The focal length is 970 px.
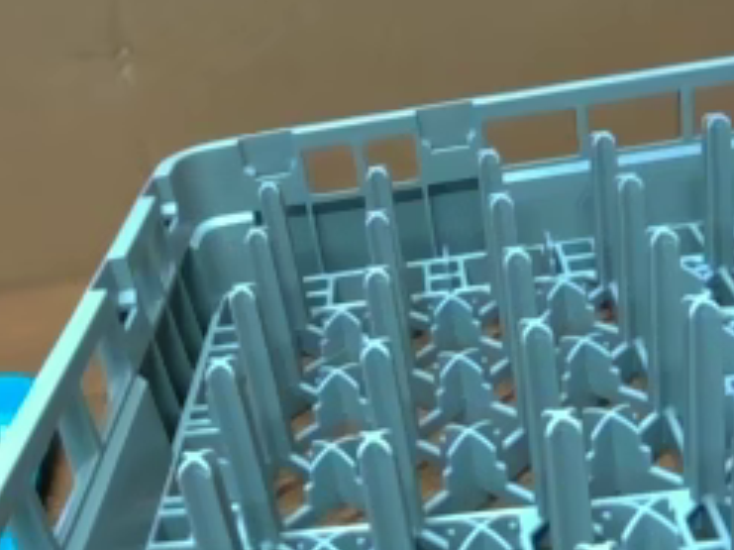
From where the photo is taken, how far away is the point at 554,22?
0.579m

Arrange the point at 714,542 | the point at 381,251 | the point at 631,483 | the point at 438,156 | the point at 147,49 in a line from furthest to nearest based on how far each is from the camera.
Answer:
the point at 147,49 > the point at 438,156 > the point at 381,251 > the point at 631,483 > the point at 714,542

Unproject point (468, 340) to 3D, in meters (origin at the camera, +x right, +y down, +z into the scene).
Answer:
(0.047, 0.030, 0.457)

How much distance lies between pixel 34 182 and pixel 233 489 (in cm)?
32.8

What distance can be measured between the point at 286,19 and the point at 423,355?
23.7 centimetres

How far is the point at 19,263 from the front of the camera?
0.640m

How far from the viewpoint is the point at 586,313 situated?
45.4 centimetres

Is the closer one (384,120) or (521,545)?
(521,545)

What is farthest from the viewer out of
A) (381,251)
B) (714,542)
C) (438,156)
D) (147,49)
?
(147,49)

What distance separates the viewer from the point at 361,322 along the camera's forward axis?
1.513 ft

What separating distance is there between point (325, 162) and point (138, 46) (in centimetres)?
15.1

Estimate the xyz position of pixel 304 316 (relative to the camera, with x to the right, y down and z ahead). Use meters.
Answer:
(-0.032, 0.021, 0.486)

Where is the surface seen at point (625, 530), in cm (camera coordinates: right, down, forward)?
(8.2, 8.2, 31.4)

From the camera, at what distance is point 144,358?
402mm

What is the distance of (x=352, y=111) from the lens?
0.599m

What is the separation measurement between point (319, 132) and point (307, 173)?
0.024 m

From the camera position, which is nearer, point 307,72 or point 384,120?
point 384,120

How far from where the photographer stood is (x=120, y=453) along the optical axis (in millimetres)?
354

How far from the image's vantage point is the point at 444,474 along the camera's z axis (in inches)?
14.11

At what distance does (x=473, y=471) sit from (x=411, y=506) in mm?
31

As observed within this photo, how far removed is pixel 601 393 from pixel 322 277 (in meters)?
0.162

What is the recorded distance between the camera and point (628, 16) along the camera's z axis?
0.579 meters

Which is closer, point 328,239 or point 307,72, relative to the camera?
point 328,239
